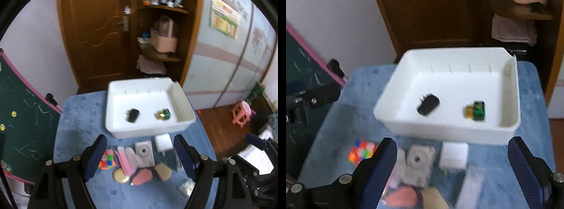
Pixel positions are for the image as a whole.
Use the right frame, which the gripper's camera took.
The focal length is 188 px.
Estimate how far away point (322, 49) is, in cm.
86.0
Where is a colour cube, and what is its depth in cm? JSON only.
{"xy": [362, 151], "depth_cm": 35.6}
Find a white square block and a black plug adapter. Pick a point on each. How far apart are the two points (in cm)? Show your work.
White square block: pixel (454, 154), depth ~ 35.1 cm
Black plug adapter: pixel (428, 105), depth ~ 45.3 cm
Offset in the image plane ~ 10.7 cm
Depth offset = 45.3 - 35.1 = 10.2 cm
Distance = sqrt(offset in the image plane**2 + depth offset**2) = sqrt(10.7**2 + 10.2**2) = 14.8 cm
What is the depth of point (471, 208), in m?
0.251
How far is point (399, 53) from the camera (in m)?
1.699
